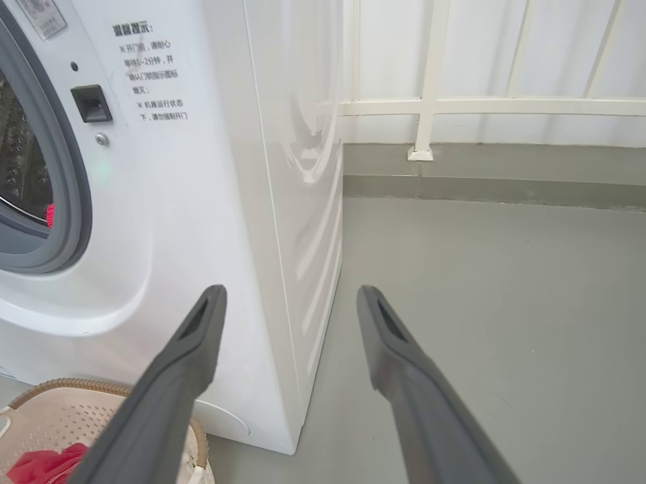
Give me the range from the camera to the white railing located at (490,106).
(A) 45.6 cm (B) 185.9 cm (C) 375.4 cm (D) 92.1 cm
D

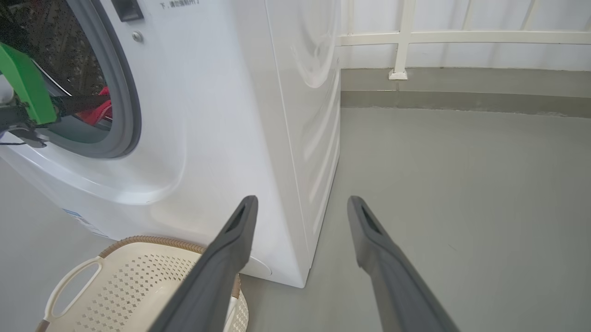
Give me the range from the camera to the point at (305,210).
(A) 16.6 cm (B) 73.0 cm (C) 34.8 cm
C

